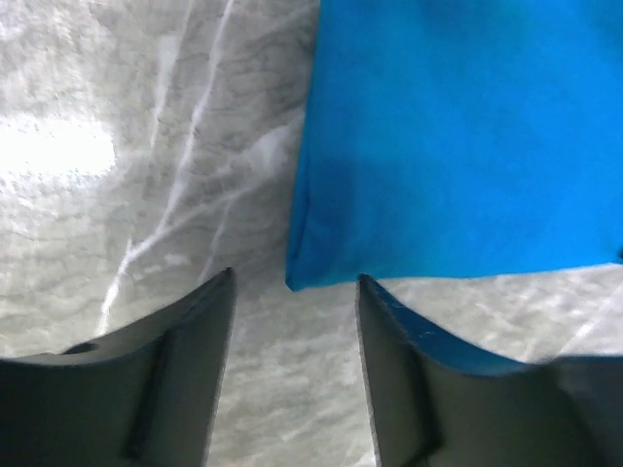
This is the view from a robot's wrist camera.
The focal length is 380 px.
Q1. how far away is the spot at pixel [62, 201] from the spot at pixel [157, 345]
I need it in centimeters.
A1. I'd say 7.7 centimetres.

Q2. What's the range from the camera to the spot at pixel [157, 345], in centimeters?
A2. I'd say 7.8 centimetres.

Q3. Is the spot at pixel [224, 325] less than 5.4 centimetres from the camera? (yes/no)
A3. no

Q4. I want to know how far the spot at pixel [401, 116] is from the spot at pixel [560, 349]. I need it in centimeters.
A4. Close to 22.5 centimetres.

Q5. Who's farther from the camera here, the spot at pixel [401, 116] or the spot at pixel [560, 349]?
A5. The spot at pixel [560, 349], by depth.

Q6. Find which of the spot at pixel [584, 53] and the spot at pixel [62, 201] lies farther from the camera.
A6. The farther one is the spot at pixel [584, 53].

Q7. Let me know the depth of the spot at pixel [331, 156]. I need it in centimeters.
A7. It's 14.2 centimetres away.

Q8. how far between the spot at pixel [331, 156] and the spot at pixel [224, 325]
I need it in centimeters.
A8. I'd say 7.2 centimetres.

